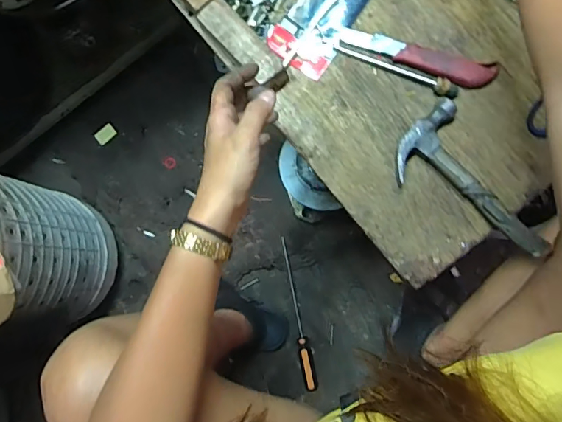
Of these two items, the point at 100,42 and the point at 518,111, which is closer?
the point at 518,111

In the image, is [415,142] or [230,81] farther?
[415,142]

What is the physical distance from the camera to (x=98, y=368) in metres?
0.405

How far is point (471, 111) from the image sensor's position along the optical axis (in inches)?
21.64

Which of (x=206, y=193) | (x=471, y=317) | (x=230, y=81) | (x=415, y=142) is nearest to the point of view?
(x=206, y=193)

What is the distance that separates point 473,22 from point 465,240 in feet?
0.878

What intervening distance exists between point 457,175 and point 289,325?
0.456m

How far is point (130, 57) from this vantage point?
2.853 ft

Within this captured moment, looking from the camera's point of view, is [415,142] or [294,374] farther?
[294,374]

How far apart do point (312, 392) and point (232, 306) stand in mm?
212

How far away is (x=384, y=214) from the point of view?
551 mm

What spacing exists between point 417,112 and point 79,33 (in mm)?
555

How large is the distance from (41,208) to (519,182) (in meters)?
0.634

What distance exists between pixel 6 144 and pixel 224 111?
60.4 centimetres

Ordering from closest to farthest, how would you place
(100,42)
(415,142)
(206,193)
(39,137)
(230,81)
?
(206,193) < (230,81) < (415,142) < (100,42) < (39,137)

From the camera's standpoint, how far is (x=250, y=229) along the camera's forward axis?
874 mm

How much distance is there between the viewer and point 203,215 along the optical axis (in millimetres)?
379

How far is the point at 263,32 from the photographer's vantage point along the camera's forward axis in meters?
0.575

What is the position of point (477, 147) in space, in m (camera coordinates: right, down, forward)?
(0.234, -0.075, 0.544)

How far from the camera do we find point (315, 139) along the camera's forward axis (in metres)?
0.561

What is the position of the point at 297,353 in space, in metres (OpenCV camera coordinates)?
(0.031, 0.263, 0.847)

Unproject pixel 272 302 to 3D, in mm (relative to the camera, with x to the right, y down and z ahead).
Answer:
(-17, 173, 867)

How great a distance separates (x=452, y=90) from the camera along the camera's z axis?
0.540 meters
